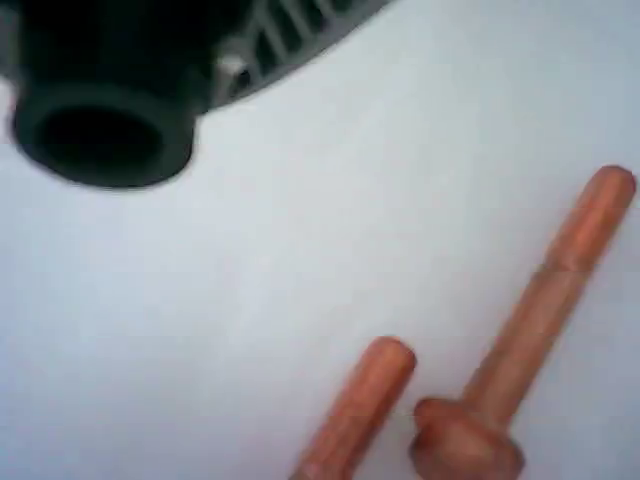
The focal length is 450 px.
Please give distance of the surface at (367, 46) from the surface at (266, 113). The real-world distance between the surface at (367, 46) and the surface at (266, 113) is approximately 48 mm.
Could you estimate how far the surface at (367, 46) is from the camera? The z-distance from the camera to the surface at (367, 46) is 178 mm.
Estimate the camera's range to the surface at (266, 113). Relative to the camera, the surface at (266, 113) sits at a depth of 183 mm.
